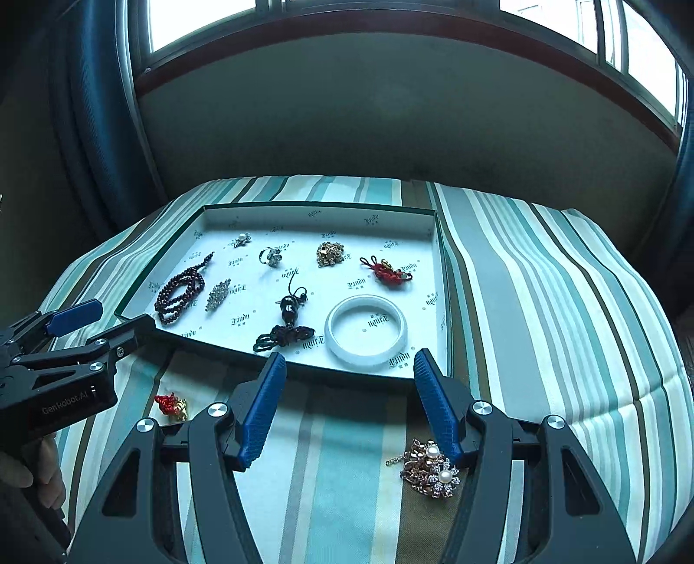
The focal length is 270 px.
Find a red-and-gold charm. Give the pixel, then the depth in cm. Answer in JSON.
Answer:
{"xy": [172, 406], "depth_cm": 16.6}

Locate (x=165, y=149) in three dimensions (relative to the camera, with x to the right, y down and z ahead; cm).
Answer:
(-63.9, -48.8, 65.3)

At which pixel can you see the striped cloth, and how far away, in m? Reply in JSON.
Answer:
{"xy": [542, 282], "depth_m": 0.253}

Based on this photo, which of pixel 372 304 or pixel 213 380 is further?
pixel 372 304

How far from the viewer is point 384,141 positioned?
610mm

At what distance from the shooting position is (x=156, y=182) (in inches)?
27.25

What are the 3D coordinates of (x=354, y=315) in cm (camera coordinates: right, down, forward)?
(0.3, 2.2, 23.4)

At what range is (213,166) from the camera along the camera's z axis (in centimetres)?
70.8

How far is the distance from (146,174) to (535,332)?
1056mm

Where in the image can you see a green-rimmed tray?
(434, 245)

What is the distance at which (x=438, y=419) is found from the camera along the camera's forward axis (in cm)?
8.0

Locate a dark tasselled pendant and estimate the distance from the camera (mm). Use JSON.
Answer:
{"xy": [287, 313], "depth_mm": 222}

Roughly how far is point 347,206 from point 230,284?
0.535 ft

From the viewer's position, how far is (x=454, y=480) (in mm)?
125

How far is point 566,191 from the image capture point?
0.574m

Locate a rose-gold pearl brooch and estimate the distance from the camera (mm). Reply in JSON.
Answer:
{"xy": [430, 471], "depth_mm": 132}

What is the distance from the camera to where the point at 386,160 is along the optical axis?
65.1 cm

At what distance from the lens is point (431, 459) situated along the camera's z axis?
13.7 cm

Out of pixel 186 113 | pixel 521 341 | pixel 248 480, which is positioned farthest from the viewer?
pixel 186 113

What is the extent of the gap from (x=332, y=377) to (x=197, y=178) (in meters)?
0.886

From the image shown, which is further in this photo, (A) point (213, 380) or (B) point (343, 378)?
(A) point (213, 380)

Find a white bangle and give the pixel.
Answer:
(367, 332)

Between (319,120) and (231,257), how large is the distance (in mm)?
499
